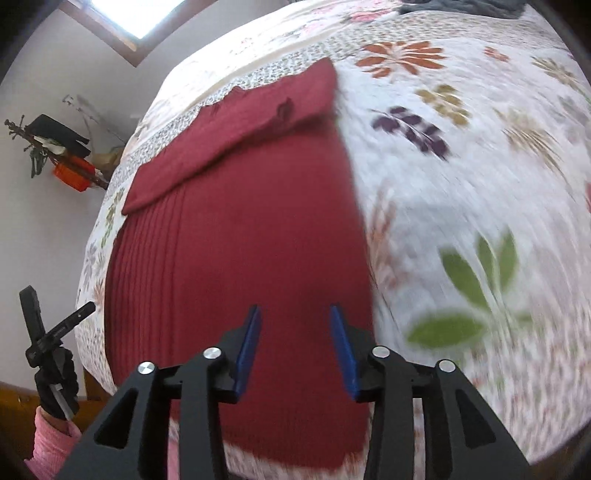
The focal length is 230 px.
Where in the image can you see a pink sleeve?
(48, 443)

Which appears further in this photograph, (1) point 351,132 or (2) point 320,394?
(1) point 351,132

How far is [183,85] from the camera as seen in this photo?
0.709 m

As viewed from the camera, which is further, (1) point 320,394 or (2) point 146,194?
(2) point 146,194

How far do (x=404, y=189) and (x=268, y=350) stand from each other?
0.183 m

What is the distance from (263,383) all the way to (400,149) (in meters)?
0.250

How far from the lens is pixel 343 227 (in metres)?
0.191

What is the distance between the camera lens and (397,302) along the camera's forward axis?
15.6cm

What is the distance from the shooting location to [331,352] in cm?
16.2

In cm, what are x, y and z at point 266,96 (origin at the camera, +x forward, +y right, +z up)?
(32.6, -5.0, 26.9)

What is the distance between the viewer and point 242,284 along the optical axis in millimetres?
218

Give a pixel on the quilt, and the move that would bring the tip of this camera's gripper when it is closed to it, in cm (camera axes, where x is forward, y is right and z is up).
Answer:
(462, 192), offset (2.3, 14.3, 8.7)

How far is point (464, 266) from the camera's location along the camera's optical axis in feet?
0.448

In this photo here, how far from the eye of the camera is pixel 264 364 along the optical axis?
18.2cm

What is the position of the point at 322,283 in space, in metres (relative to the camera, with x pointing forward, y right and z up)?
(0.184, 0.022, -0.026)

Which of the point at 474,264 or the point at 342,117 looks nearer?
the point at 474,264

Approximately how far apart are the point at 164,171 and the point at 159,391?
1.389ft

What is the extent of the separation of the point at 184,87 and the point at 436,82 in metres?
0.956

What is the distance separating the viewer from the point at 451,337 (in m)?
0.125

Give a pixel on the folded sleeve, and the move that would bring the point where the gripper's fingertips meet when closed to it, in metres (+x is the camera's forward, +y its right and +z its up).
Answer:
(236, 129), offset (0.165, -0.088, 0.217)
